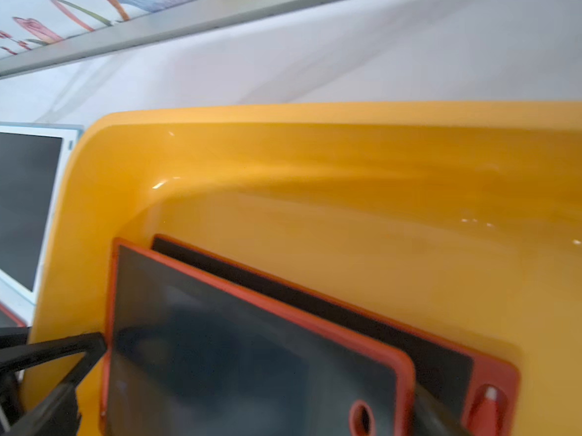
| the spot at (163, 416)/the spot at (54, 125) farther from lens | The spot at (54, 125). |
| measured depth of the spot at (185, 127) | 6 inches. |
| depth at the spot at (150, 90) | 11 inches. |
